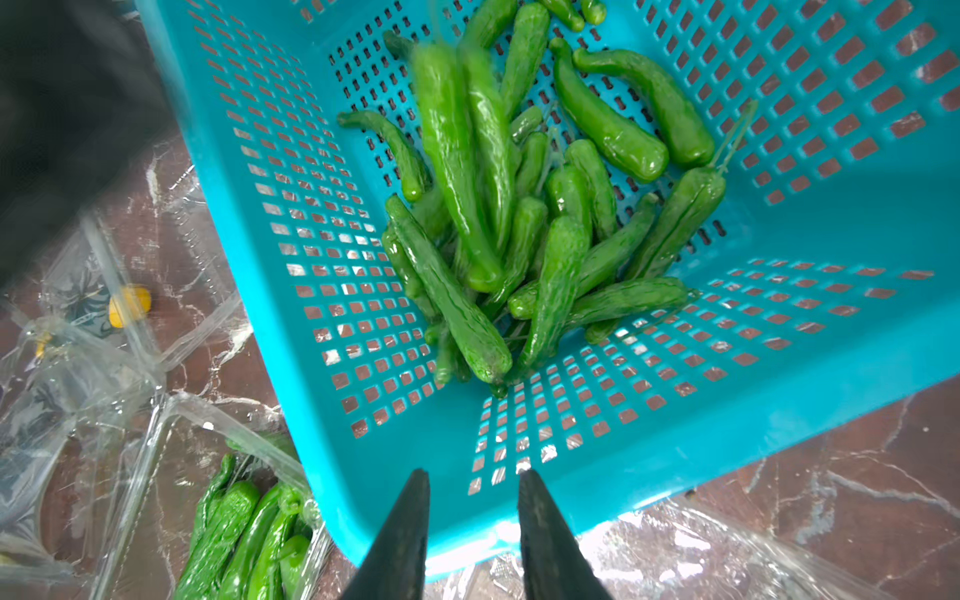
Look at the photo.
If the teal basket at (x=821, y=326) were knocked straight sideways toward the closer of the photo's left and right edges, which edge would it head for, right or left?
Right
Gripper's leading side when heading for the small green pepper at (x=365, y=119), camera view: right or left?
Left
